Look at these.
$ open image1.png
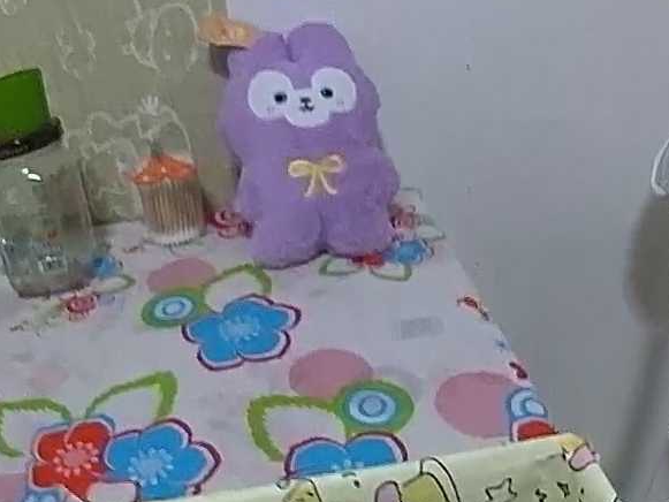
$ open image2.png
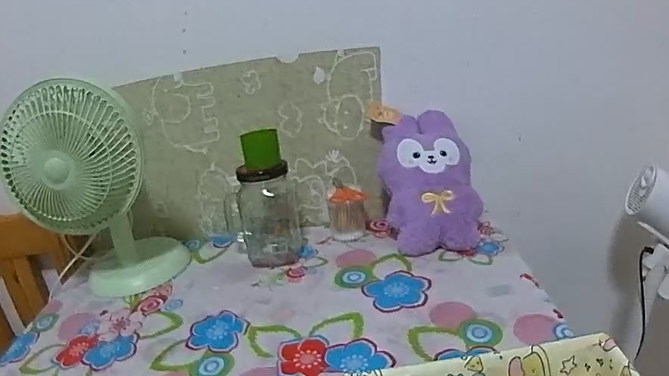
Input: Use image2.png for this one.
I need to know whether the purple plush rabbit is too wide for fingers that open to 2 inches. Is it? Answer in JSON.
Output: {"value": true}
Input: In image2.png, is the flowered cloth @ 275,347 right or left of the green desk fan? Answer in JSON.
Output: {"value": "right"}
